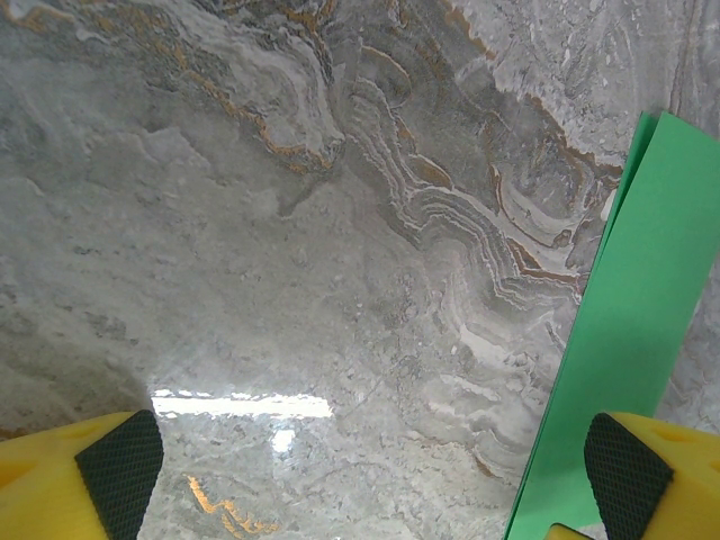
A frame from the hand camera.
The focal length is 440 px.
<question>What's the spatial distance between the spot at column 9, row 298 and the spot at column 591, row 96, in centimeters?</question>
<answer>about 16.6 cm</answer>
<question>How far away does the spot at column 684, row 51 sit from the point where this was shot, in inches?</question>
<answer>about 6.5 in</answer>
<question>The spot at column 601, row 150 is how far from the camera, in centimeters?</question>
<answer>about 15.4 cm</answer>
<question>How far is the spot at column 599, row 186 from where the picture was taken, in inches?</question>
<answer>about 6.2 in</answer>
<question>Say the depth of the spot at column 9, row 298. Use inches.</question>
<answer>about 3.1 in</answer>
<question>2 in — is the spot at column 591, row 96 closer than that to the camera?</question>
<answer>no</answer>
